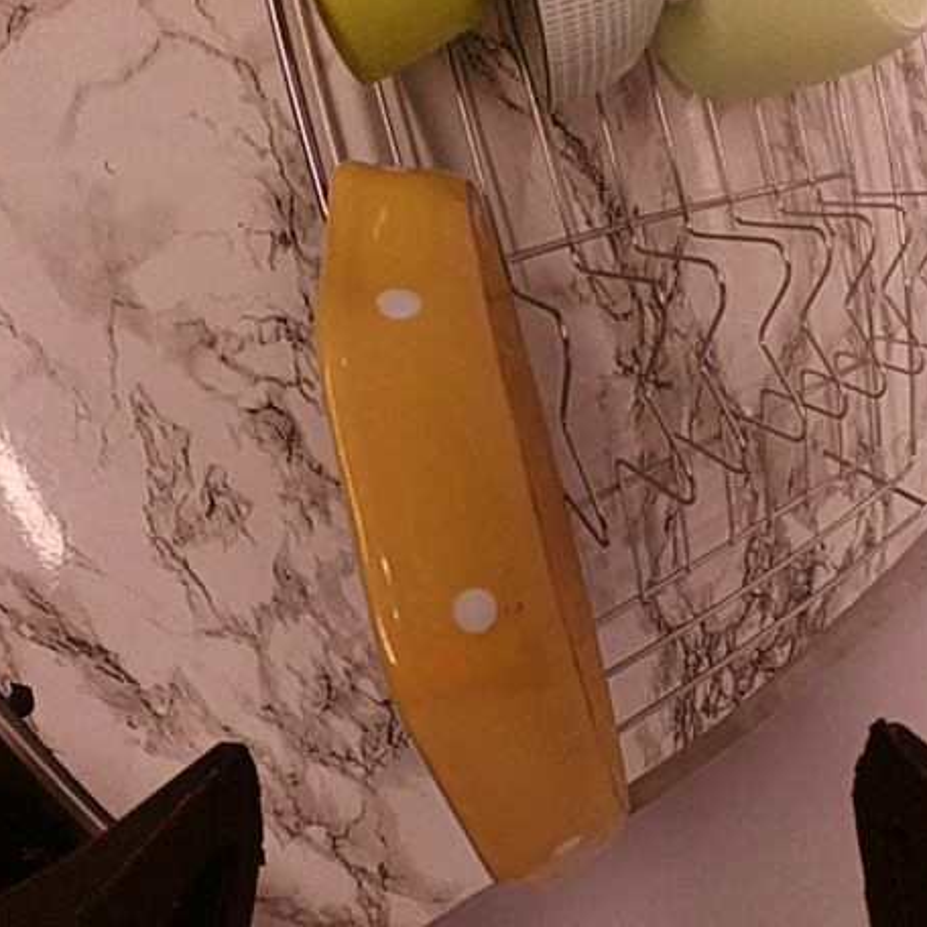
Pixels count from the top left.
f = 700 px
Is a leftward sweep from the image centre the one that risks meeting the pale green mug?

No.

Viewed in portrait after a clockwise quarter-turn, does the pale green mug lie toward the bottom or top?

Bottom.

